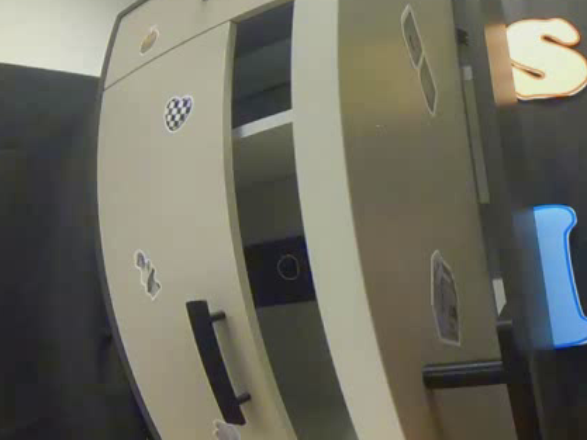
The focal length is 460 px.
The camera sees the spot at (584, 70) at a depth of 73.9 cm.
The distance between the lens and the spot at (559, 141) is 75.2 cm.
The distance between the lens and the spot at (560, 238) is 70.7 cm.
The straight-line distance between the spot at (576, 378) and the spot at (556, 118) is 61.1 cm.
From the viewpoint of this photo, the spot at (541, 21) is 79.1 cm away.
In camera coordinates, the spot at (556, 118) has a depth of 75.8 cm.
